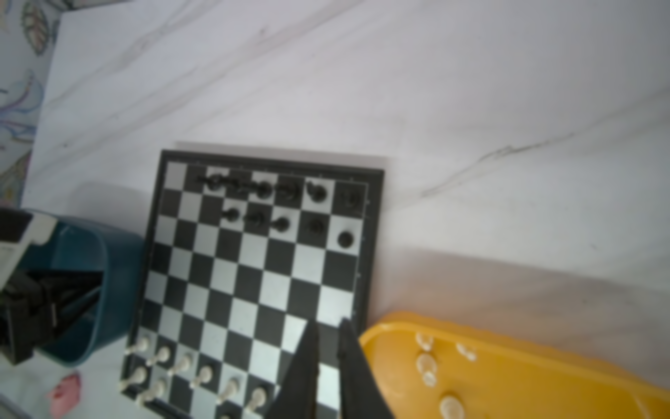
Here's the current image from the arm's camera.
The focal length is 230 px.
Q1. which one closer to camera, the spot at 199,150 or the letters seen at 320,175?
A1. letters seen at 320,175

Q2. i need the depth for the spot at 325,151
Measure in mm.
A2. 286

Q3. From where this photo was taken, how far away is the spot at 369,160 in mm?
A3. 269

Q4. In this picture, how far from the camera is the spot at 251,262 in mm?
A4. 278

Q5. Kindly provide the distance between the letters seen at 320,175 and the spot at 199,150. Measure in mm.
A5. 202

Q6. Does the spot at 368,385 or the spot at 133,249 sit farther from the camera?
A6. spot at 133,249

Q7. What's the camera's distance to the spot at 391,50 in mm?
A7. 274

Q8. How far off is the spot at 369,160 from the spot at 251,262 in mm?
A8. 179

